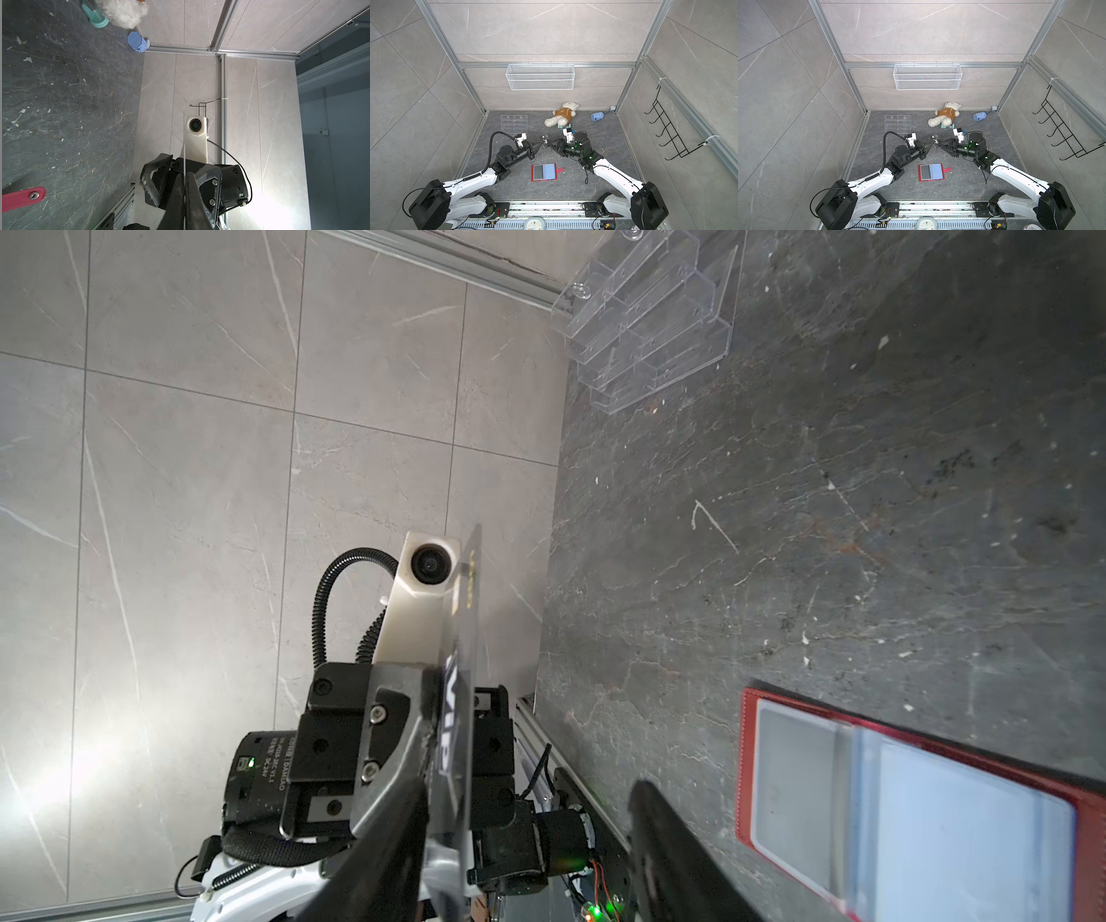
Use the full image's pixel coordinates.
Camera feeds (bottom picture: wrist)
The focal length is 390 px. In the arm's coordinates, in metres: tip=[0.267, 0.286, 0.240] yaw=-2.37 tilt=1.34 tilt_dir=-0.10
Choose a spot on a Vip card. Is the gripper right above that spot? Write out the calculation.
Vip card: at (458, 709)
Spot straight below the gripper: (1014, 770)
Offset right in the picture ~ -0.010 m
Offset up in the picture ~ 0.020 m
Picture right, in the arm's axes = (cos(yaw), sin(yaw)) = (cos(-2.37), sin(-2.37)) = (-0.717, -0.697)
Picture up, in the arm's axes = (-sin(yaw), cos(yaw)) = (0.697, -0.717)
Move = offset right * picture right + offset up * picture up = -0.010 * (-0.717, -0.697) + 0.020 * (0.697, -0.717) = (0.021, -0.007) m
Goal = tip + move = (0.267, 0.286) + (0.021, -0.007) = (0.288, 0.279) m
Length of the move = sqrt(0.021**2 + (-0.007)**2) = 0.022 m
Lined up (within 0.02 m)? 0.022 >= 0.02, so no
